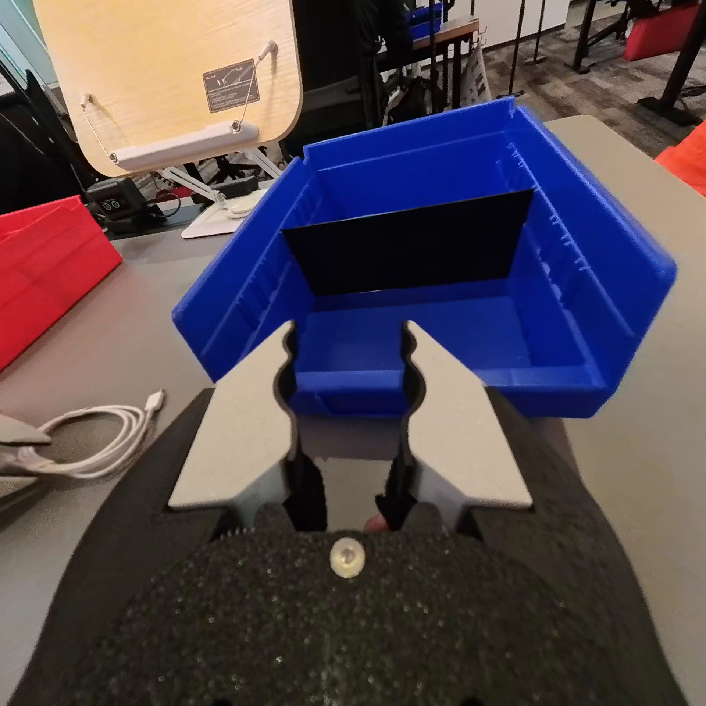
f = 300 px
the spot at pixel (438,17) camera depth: 165 cm.
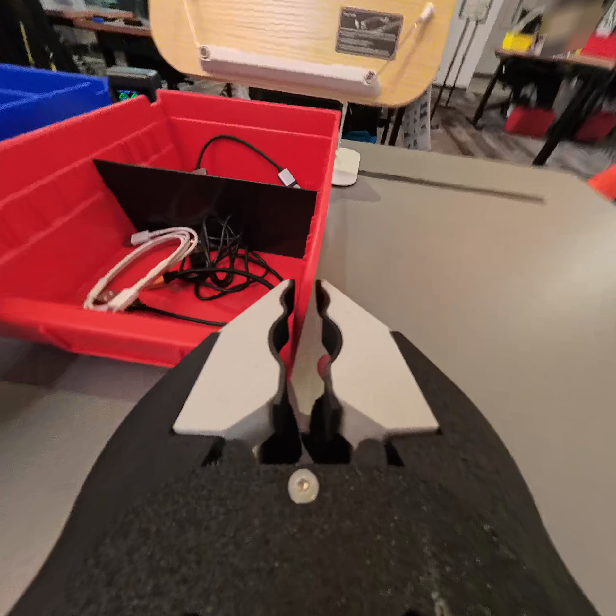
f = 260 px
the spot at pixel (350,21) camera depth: 29 cm.
